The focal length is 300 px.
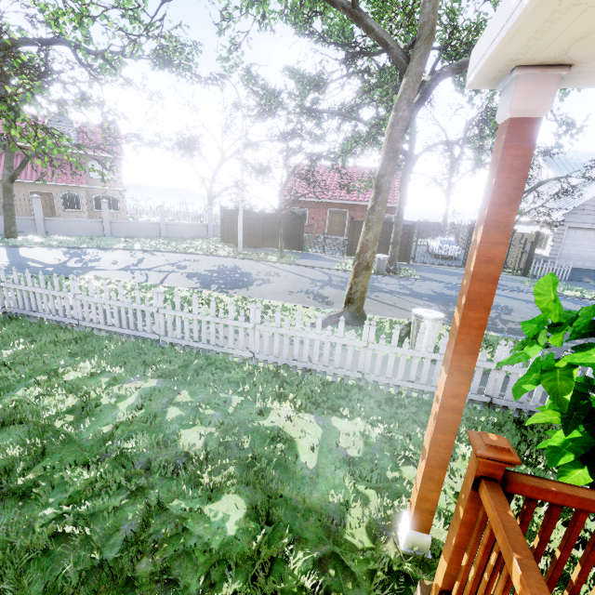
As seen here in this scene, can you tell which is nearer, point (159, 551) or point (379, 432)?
point (159, 551)

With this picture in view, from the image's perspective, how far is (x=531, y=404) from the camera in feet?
15.1

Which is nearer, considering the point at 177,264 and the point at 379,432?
the point at 379,432

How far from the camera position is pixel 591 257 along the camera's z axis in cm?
1839

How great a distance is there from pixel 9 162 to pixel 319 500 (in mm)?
22461

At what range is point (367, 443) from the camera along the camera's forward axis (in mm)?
3766

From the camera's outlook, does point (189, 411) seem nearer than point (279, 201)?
Yes

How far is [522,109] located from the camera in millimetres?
1619

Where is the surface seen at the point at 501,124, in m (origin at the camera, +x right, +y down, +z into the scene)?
(1.21, -1.03, 1.77)

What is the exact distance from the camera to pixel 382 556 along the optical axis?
244cm

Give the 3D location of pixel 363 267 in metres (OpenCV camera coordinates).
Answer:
(1.70, -0.77, 7.62)

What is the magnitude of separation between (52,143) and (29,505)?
7461 mm

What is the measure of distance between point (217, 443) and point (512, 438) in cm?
396

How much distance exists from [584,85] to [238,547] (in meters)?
4.05

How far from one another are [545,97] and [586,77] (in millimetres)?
302

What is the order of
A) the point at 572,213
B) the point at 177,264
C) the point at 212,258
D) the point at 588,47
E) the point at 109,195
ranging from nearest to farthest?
1. the point at 588,47
2. the point at 177,264
3. the point at 212,258
4. the point at 572,213
5. the point at 109,195

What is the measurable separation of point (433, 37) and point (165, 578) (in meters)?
9.79

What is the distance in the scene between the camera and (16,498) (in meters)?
2.77

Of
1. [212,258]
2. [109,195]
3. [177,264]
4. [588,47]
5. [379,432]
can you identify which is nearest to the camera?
[588,47]

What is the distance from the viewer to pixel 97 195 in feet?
94.0

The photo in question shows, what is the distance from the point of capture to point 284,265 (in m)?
16.3

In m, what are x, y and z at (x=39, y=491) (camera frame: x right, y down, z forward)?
(-2.37, 1.78, 2.73)

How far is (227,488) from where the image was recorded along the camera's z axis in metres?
3.04
